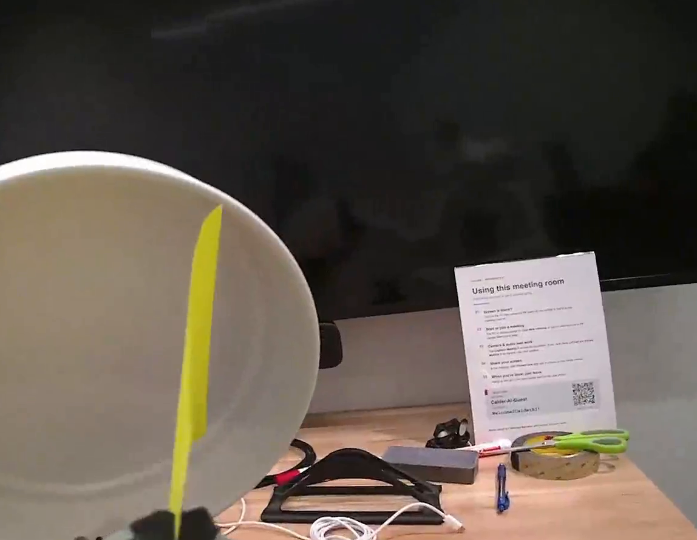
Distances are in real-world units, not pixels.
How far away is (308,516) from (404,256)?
1.480ft

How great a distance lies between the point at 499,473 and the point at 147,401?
692 millimetres

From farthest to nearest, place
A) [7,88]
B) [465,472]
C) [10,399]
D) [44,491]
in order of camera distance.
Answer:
[7,88]
[465,472]
[44,491]
[10,399]

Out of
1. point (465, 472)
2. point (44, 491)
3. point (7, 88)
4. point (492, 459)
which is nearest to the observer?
point (44, 491)

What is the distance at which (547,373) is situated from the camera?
953 mm

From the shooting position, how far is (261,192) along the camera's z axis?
981 millimetres

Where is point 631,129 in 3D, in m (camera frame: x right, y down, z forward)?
(0.430, -0.215, 0.981)

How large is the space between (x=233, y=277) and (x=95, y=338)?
0.06 m

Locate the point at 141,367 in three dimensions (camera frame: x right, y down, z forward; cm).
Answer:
(-7.9, 3.6, 22.3)

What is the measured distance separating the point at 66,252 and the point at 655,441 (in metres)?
1.24

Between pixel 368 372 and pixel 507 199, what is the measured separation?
0.39 m

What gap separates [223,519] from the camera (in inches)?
28.65

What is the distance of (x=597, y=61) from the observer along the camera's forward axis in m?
0.97

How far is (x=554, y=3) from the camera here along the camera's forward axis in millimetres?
961

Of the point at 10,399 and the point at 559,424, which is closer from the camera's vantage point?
the point at 10,399

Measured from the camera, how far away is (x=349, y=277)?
99.9 cm

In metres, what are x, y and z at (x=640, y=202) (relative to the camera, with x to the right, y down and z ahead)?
(0.449, -0.107, 0.994)

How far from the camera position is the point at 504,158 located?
0.98 metres

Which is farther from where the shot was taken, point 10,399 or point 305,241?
point 305,241

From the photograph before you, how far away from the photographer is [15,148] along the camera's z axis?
96.2 cm

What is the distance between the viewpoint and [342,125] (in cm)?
97.4

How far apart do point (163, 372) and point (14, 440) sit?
70 mm

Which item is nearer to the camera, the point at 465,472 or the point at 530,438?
the point at 465,472
